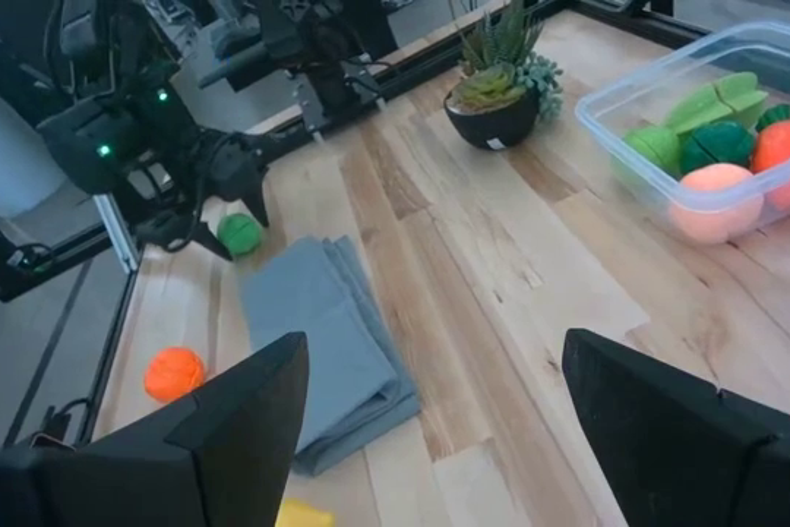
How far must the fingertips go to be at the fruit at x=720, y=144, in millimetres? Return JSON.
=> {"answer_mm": 345}
